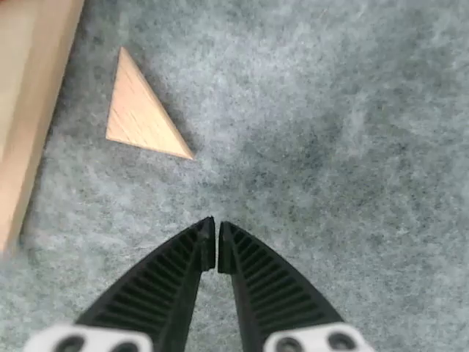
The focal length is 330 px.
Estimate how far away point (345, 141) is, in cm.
13.6
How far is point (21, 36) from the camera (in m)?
0.123
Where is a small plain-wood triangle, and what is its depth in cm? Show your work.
Location: (143, 113)
Edge pixels: (106, 135), (159, 101)
Size in pixels = sqrt((159 - 106)^2 + (135 - 101)^2) = 63 px
True size ≈ 2.5 cm
Distance from the camera = focal length * true size / size in pixels = 330 * 2.5 / 63 = 13.1 cm
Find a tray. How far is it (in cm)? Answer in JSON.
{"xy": [30, 96], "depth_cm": 12.4}
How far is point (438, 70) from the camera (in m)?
0.131
